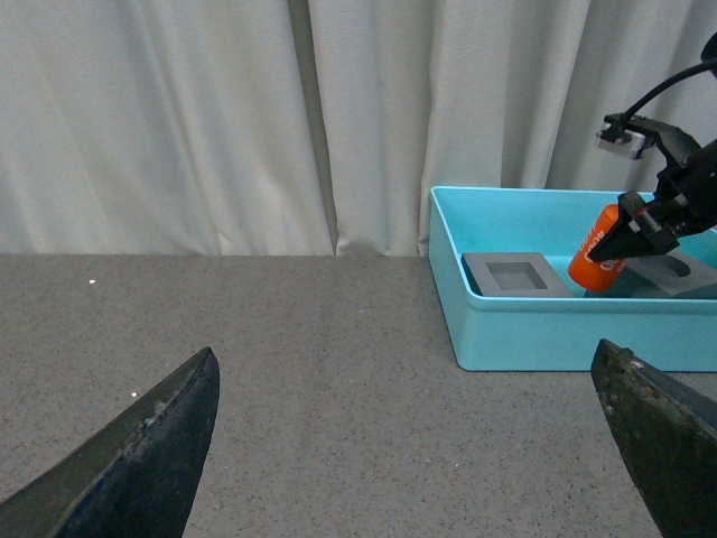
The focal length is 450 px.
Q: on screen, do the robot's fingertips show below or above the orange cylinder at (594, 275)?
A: Below
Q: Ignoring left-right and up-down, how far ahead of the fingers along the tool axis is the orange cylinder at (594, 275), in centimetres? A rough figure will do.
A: 33
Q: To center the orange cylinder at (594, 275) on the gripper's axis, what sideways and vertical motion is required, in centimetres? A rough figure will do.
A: 24 right / 17 down
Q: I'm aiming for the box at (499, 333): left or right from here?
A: right
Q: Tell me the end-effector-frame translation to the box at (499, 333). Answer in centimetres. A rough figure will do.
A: 12 right / 19 down / 26 forward
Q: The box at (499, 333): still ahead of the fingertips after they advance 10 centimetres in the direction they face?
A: Yes
